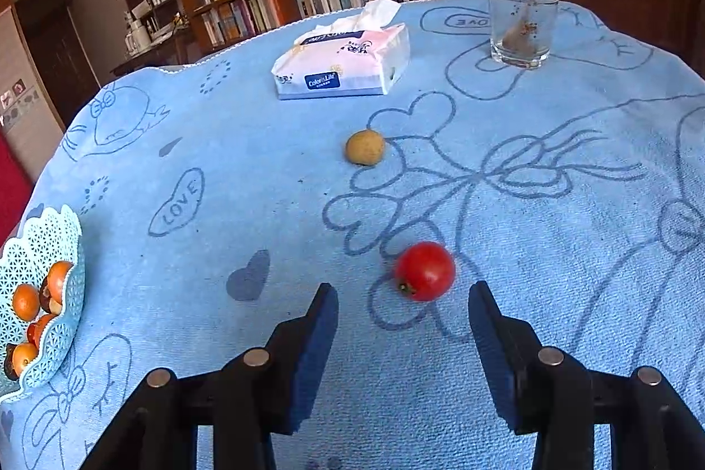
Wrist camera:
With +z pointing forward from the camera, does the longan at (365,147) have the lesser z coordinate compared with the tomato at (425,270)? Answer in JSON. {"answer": "no"}
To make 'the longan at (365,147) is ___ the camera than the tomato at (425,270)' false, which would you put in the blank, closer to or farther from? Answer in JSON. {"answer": "closer to"}
